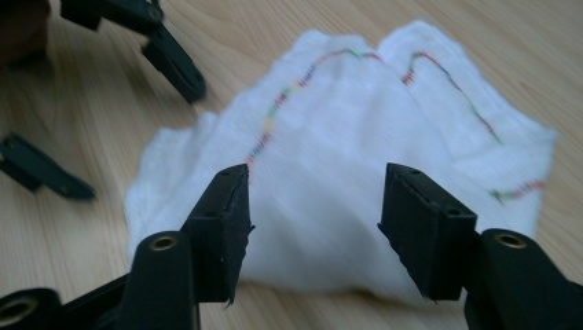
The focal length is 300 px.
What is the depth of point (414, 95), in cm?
20.4
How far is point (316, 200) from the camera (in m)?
0.140
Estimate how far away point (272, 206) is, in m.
0.137
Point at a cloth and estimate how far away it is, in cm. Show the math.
Pixel: (352, 107)
Edge pixels: (156, 134), (546, 175)
Size in the image = sqrt((546 - 156)^2 + (175 - 134)^2) = 392 px
Physical size ≈ 23.5 cm
Distance from the camera = focal length * physical size / size in the image = 300 * 23.5 / 392 = 18.0 cm
